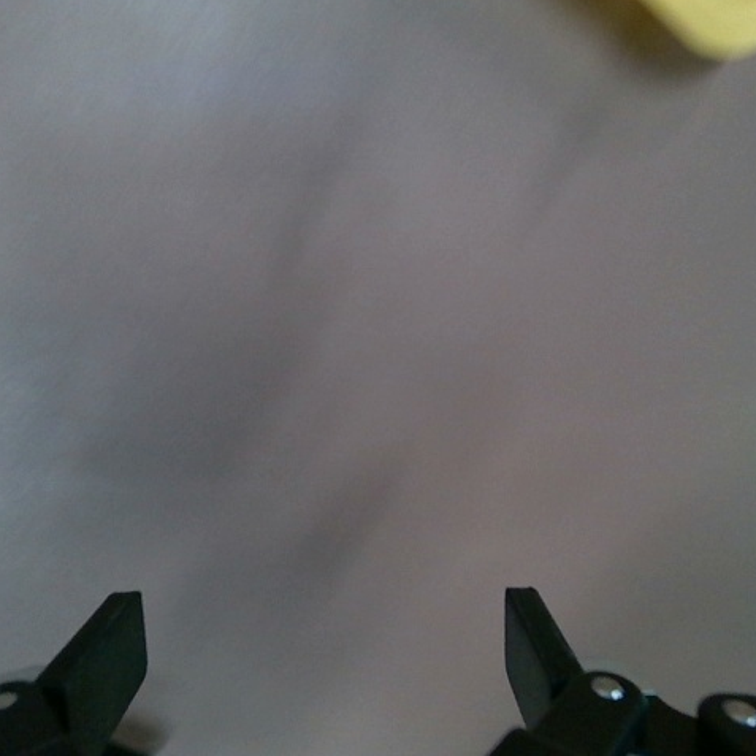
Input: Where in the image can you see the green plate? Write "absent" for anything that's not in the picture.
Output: absent
